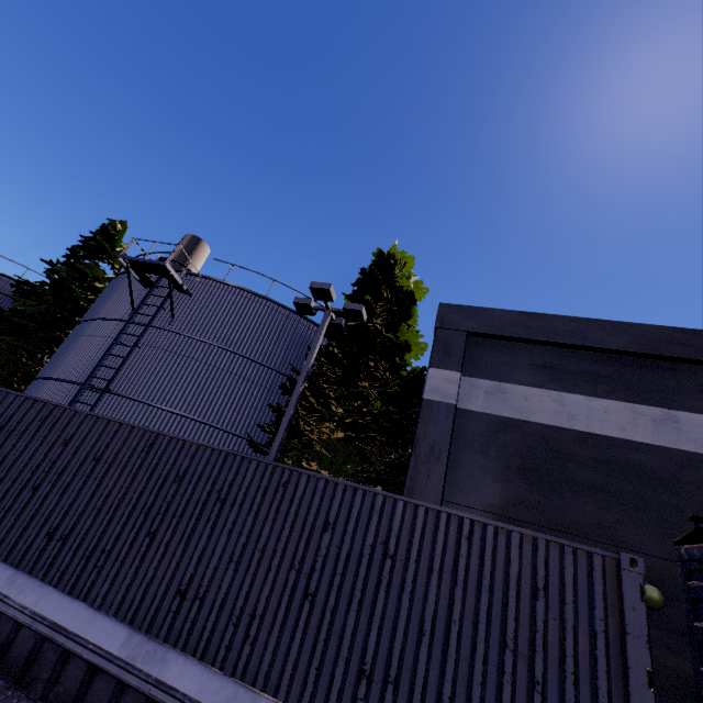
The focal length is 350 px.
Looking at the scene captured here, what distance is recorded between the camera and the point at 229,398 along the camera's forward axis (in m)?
14.1

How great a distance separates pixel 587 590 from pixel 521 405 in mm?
6294

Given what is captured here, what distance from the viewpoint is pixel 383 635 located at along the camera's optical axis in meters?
3.97

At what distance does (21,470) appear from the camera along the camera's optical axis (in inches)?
239

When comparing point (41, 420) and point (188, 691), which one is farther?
point (41, 420)

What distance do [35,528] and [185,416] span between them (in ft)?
26.4

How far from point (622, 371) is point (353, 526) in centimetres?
913

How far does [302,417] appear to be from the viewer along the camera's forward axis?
11.4m

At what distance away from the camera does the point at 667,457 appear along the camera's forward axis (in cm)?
840

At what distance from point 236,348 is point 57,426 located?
8.68m

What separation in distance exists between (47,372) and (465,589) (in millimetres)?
18475

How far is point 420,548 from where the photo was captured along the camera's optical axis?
4324mm

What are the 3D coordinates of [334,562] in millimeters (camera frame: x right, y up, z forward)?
(-215, -2669, 4438)

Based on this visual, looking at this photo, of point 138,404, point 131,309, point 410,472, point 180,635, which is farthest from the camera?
point 131,309

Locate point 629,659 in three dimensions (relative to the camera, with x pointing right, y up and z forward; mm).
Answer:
(2729, -3020, 3445)

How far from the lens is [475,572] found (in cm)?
411

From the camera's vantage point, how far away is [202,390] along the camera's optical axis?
1392 centimetres

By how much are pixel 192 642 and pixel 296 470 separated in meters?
2.29

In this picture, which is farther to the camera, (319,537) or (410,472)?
(410,472)

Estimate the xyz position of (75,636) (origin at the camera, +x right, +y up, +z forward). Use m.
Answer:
(-3.43, -3.54, 4.36)

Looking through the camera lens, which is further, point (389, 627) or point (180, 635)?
point (180, 635)

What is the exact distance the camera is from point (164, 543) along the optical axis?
4945 millimetres

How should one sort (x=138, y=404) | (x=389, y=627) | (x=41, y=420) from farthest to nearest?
(x=138, y=404) > (x=41, y=420) > (x=389, y=627)
